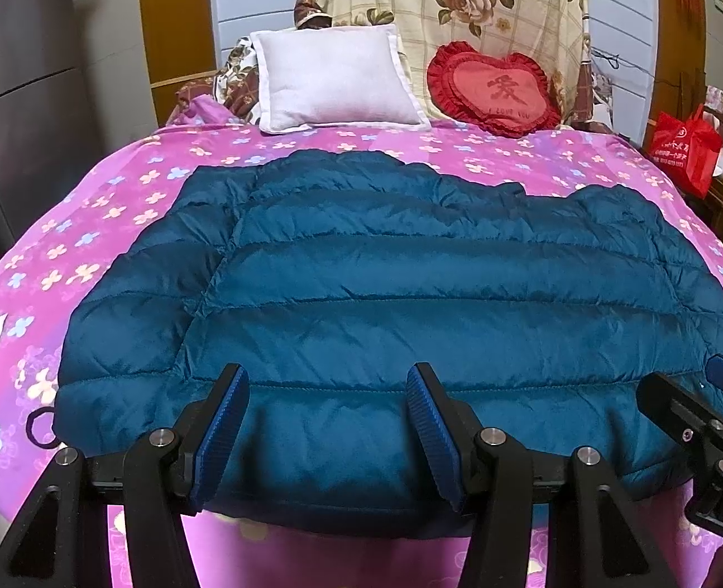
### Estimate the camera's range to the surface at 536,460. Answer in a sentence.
From the viewpoint of this photo, the surface at 536,460 is 7.3cm away.

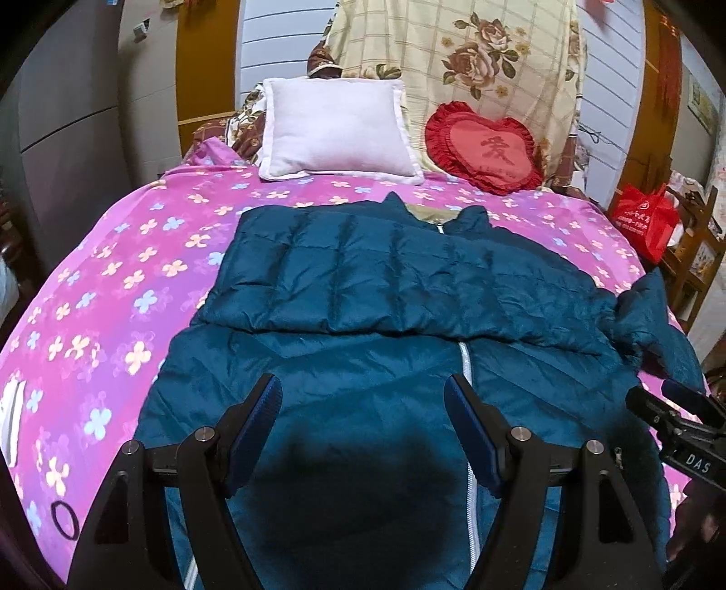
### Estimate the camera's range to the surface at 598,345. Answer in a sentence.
From the viewpoint of this photo, the surface at 598,345 is 25.1cm away.

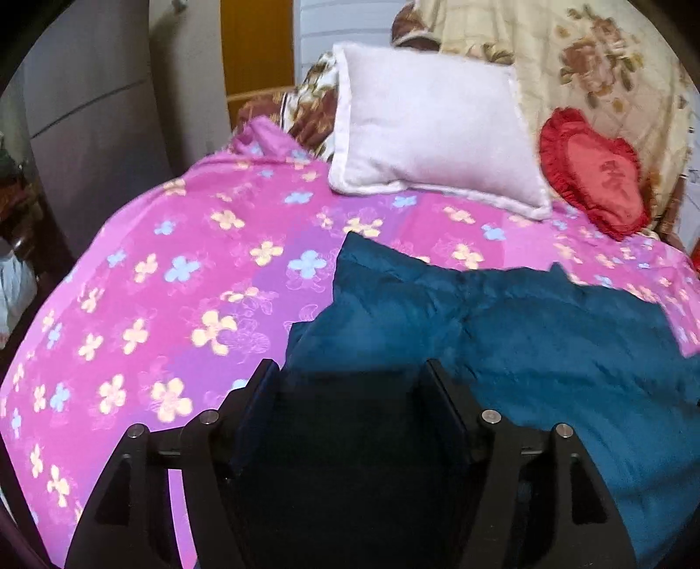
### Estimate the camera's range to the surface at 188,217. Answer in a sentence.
From the viewpoint of this photo, the surface at 188,217 is 30.9cm away.

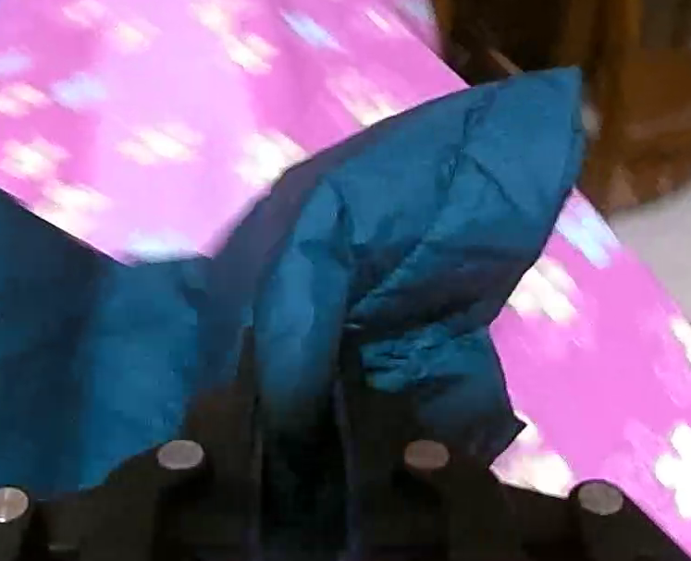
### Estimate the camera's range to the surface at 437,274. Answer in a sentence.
From the viewpoint of this photo, the surface at 437,274 is 10.6cm away.

